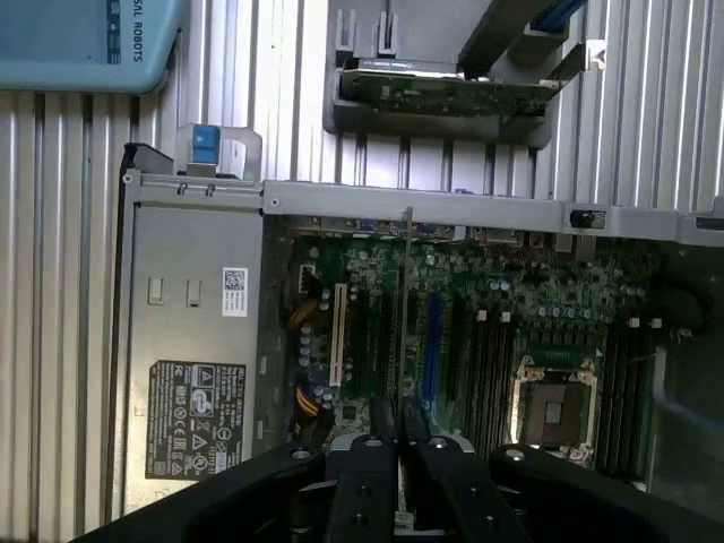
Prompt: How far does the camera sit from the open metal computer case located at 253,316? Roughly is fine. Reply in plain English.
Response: Estimated at 24 cm.

